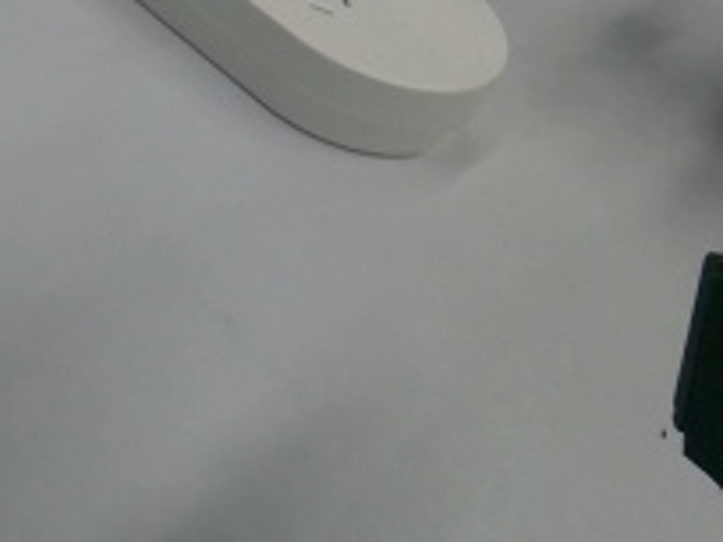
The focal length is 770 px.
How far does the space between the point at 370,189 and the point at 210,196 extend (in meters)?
0.055

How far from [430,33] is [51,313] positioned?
0.159 m

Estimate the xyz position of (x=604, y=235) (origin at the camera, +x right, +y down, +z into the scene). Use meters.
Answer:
(0.083, -0.013, 0.285)

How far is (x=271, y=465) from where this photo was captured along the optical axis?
0.587 ft

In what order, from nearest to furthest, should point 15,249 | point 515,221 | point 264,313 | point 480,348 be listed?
1. point 15,249
2. point 264,313
3. point 480,348
4. point 515,221

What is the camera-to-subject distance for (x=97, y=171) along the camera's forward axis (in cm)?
20.9

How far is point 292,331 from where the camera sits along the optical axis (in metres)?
0.204

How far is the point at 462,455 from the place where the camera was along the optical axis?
203mm

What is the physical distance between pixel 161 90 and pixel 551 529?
6.60 inches

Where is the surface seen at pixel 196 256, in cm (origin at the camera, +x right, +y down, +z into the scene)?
(-4.5, -0.4, 20.6)

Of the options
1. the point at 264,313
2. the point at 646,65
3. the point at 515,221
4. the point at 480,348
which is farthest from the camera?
the point at 646,65

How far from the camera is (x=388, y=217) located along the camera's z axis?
0.246 m

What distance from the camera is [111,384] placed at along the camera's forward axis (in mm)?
173

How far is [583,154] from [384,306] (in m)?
0.132

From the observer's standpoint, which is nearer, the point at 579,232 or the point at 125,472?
the point at 125,472

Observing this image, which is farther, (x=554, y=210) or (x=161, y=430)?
(x=554, y=210)

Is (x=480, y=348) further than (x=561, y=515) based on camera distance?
Yes

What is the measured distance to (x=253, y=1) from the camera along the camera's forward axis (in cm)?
23.6

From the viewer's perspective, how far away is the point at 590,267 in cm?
27.1

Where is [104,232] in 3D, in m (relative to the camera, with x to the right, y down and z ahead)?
(-0.069, -0.010, 0.198)

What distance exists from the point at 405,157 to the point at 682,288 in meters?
0.104

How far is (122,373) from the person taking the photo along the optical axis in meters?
0.176

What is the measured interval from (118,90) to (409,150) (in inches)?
3.85
